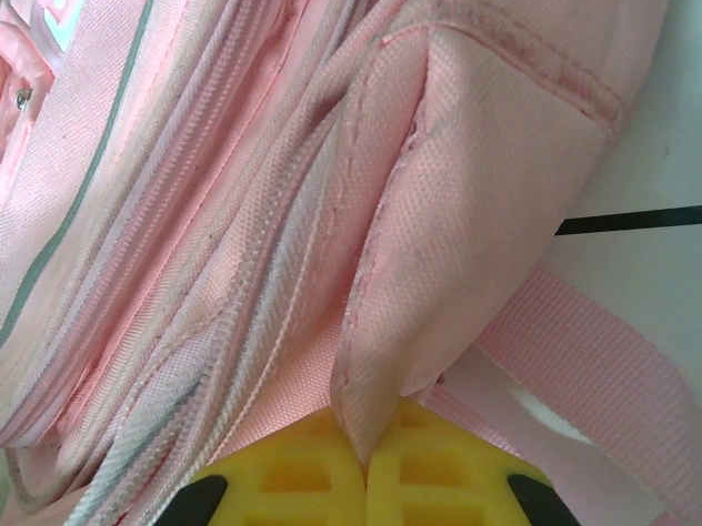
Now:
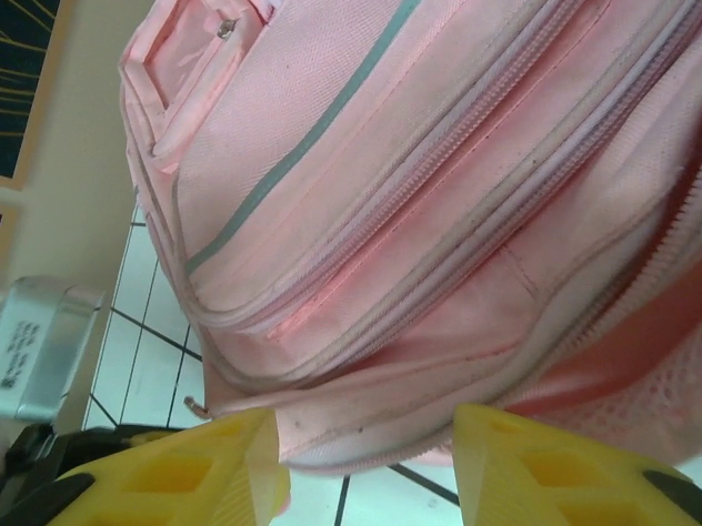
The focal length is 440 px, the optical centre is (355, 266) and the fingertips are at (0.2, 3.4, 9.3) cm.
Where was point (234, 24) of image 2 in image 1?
[30, 93]
